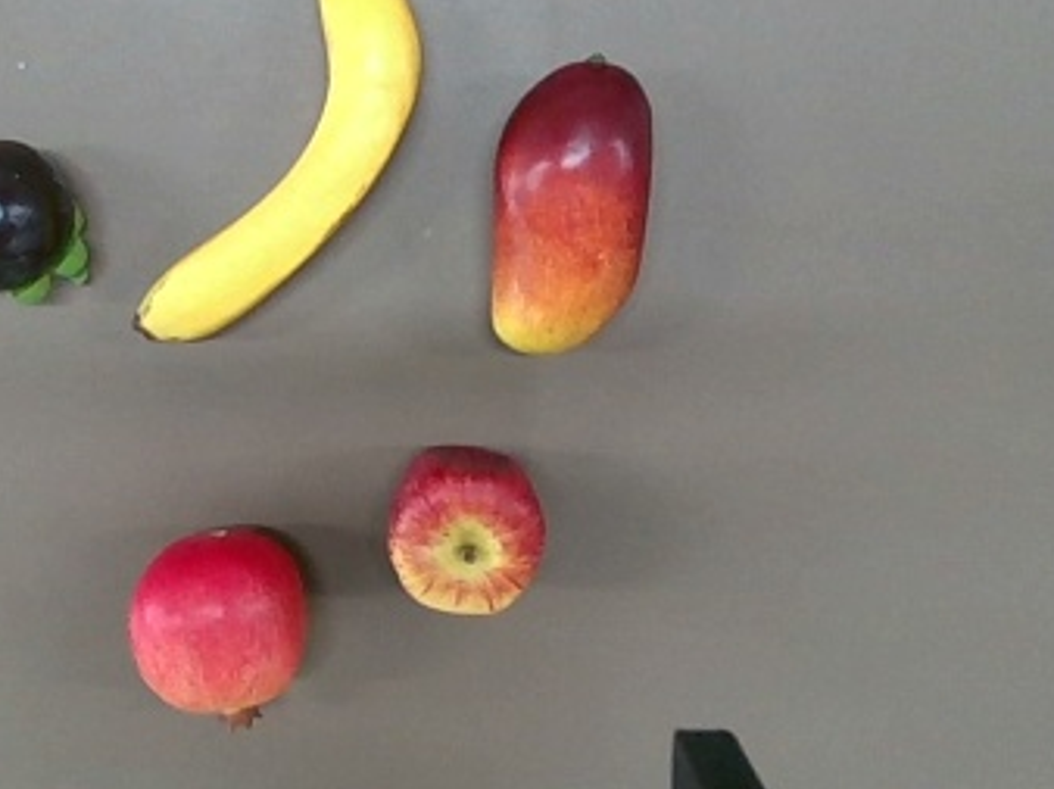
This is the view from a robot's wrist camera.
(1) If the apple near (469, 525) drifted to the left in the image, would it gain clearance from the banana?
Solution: No
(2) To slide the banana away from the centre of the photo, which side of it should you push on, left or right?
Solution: Right
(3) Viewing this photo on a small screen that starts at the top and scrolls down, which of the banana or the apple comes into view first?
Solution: The banana
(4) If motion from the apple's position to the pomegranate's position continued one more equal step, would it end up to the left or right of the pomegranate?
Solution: Left
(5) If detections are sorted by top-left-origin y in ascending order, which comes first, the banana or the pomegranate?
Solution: The banana
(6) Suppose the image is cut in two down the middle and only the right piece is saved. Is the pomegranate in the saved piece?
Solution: No
